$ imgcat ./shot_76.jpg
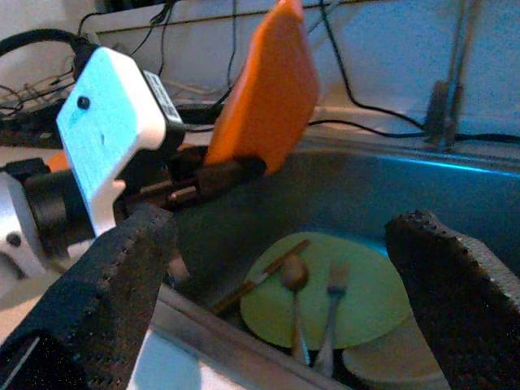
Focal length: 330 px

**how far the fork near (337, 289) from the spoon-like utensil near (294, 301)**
6 centimeters

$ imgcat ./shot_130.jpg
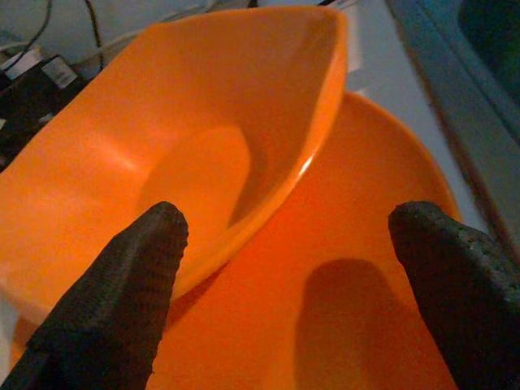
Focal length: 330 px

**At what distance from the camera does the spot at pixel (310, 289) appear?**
12 centimeters

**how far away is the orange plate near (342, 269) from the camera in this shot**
12 centimeters

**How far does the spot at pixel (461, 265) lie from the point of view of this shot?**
7 centimeters

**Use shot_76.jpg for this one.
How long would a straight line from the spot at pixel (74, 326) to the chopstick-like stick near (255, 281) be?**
42 centimeters

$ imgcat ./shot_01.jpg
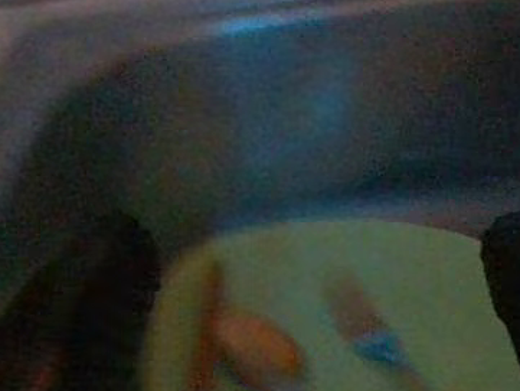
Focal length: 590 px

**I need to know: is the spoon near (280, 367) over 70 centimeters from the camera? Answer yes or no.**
No

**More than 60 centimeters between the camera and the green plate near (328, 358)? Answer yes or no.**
No

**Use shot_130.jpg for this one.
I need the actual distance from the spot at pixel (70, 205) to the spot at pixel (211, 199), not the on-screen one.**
9 centimeters

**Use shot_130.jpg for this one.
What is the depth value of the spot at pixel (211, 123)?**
22 centimeters

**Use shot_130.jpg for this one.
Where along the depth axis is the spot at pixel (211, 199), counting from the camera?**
19 centimeters

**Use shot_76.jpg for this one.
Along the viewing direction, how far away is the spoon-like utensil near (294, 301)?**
43 centimeters

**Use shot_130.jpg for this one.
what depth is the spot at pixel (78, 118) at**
22 centimeters

